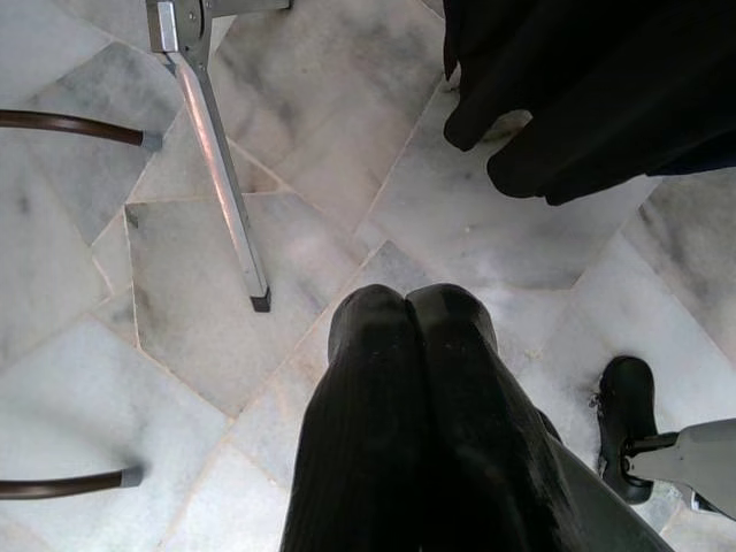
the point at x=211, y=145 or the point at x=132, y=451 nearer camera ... point at x=211, y=145
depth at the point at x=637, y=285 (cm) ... 67
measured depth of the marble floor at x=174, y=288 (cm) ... 67
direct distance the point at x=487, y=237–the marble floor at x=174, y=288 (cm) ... 45
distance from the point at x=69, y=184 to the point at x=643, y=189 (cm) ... 84
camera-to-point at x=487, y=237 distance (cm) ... 67
